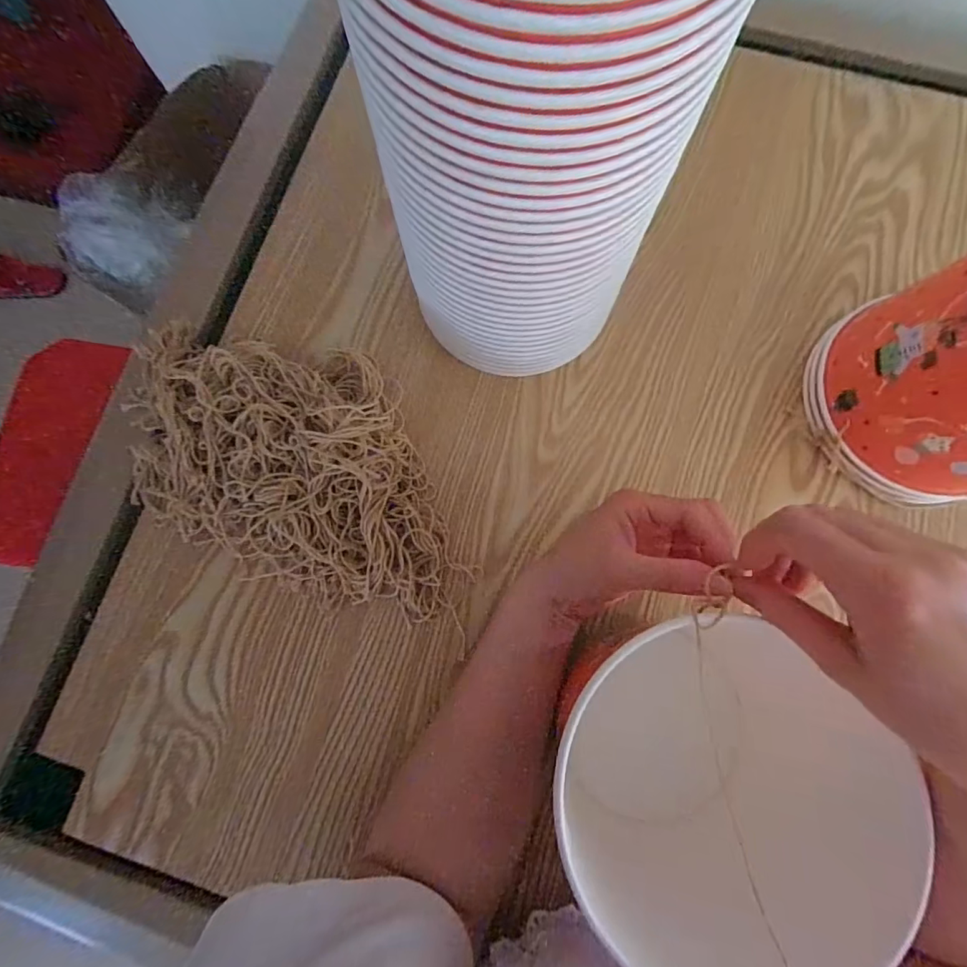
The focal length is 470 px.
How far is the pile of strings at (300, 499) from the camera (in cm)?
34.7
